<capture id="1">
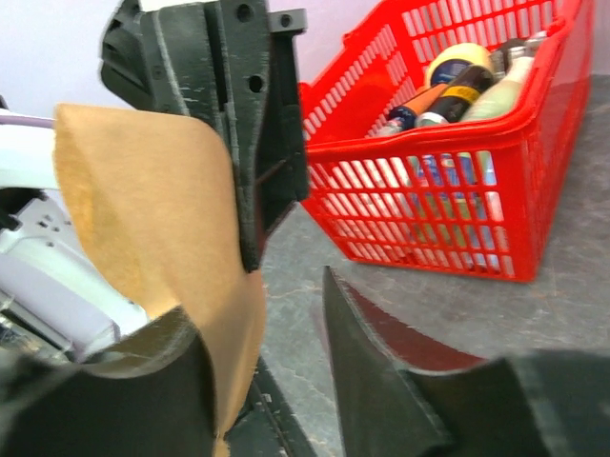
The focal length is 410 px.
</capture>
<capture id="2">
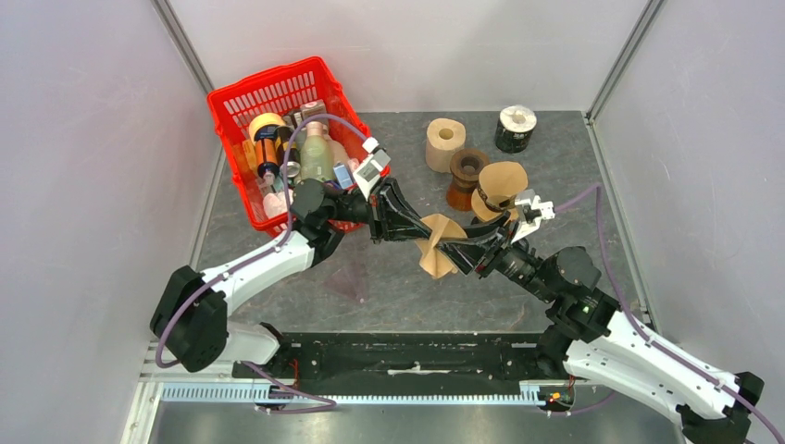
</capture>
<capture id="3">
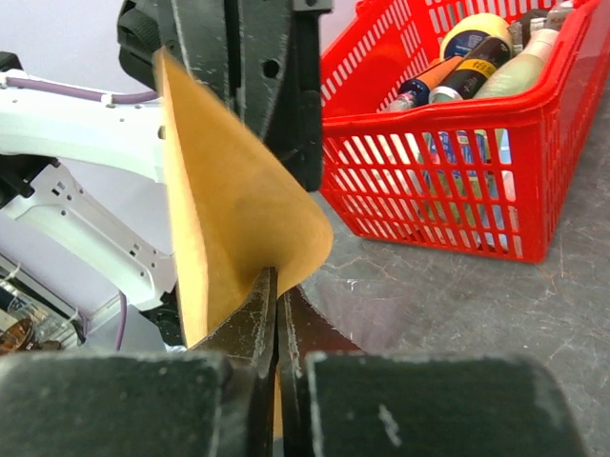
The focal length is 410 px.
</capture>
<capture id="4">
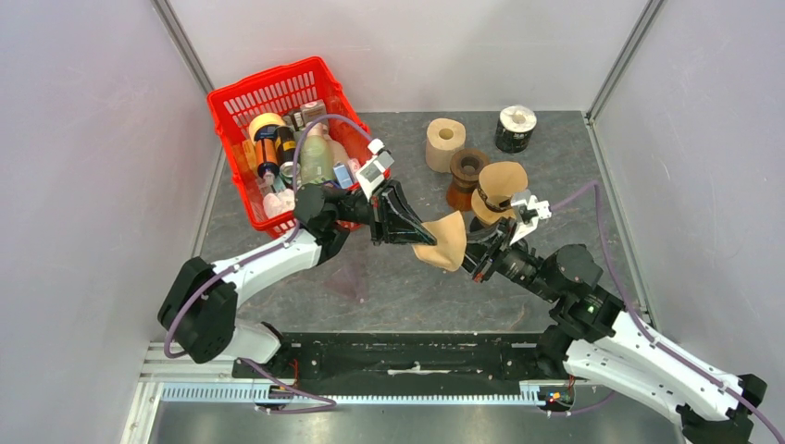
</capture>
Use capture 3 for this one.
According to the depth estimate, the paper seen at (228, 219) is 12.3 centimeters from the camera.
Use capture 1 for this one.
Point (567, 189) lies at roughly 54.8 centimeters from the camera.
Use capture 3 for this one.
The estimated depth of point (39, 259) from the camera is 72.7 centimeters.
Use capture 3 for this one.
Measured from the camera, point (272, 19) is 16.4 centimeters away.
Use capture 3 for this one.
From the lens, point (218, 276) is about 12.1 centimeters away.
